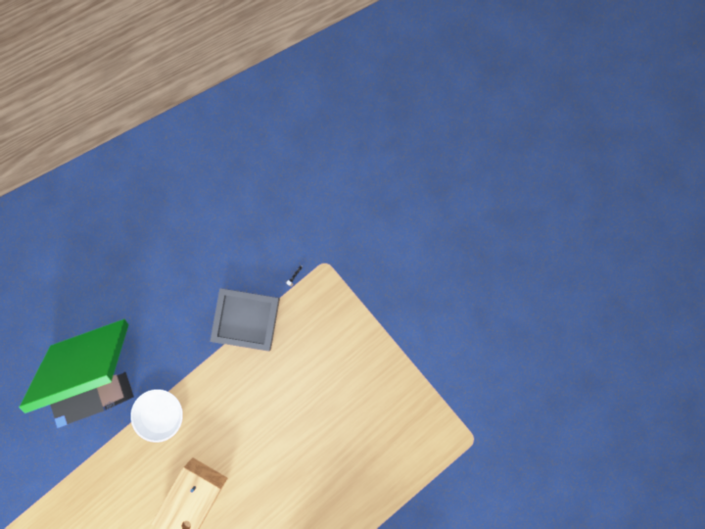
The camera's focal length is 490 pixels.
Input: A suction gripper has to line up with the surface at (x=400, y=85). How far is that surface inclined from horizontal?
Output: 0°.
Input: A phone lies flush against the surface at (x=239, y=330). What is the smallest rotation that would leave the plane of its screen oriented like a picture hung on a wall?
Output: 90°.
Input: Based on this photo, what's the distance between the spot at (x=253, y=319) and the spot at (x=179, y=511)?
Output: 10.1 inches.
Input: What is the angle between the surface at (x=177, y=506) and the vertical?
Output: 90°.
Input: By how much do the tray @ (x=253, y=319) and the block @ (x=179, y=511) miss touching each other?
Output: 6.3 inches.
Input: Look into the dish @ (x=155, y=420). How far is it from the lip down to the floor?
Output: 0.4 inches.
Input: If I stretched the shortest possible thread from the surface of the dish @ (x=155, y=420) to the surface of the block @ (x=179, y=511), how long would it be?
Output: 1.6 inches.
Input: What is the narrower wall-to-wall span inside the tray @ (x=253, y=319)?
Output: 2.2 inches.
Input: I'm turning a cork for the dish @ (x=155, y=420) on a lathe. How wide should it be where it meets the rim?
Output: 2.6 inches.
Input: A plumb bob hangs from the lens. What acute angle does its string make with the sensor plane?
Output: 86°.
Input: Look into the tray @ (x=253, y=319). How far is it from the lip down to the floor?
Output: 0.3 inches.
